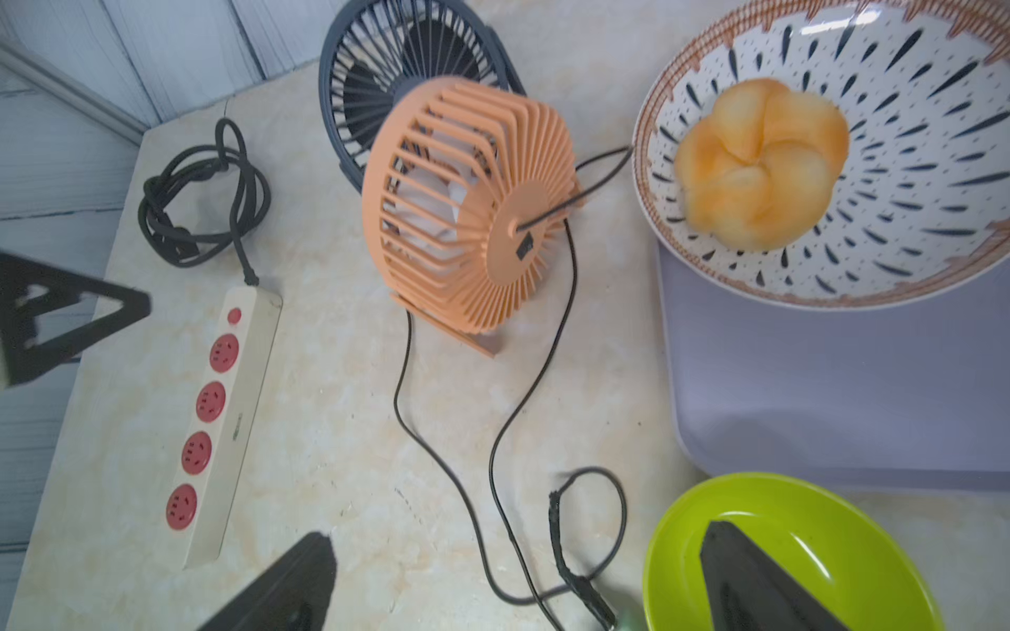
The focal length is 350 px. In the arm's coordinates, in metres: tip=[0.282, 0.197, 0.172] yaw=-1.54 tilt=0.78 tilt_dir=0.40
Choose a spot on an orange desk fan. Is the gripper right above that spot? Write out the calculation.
Orange desk fan: at (469, 209)
Spot straight below the gripper: (581, 478)
Offset right in the picture: about -0.027 m
Offset up in the picture: about 0.119 m
Picture right, in the arm's axes = (cos(yaw), sin(yaw)) = (cos(-1.54), sin(-1.54)) = (0.031, -1.000)
Picture up, in the arm's axes = (-sin(yaw), cos(yaw)) = (1.000, 0.031)
Move = offset right * picture right + offset up * picture up = -0.027 * (0.031, -1.000) + 0.119 * (1.000, 0.031) = (0.118, 0.031) m
New position = tip + move = (0.282, 0.197) + (0.118, 0.031) = (0.400, 0.228) m
Distance to move = sqrt(0.118^2 + 0.031^2) = 0.122 m
Lined up (within 0.02 m)? 0.122 >= 0.02, so no
